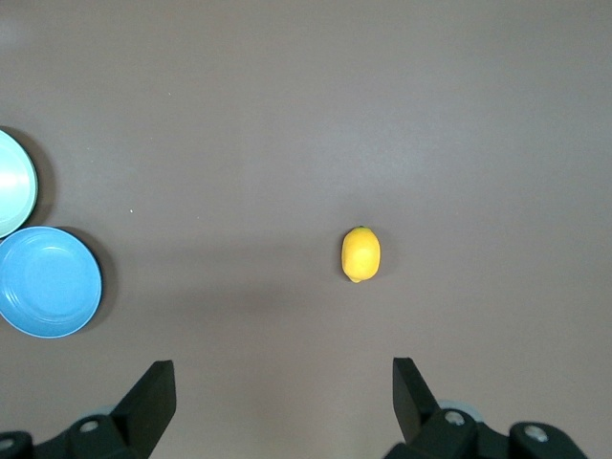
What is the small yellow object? It looks like a lemon.
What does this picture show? A gray surface seen from above holds a yellow lemon and two plates, one blue and one mint, with two black gripper fingers at the bottom edge.
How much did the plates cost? The photo can't tell.
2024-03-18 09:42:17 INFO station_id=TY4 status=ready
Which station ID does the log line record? The station ID is TY4.
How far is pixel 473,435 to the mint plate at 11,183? 78.1 cm
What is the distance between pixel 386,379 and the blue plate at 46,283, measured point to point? 63.1 cm
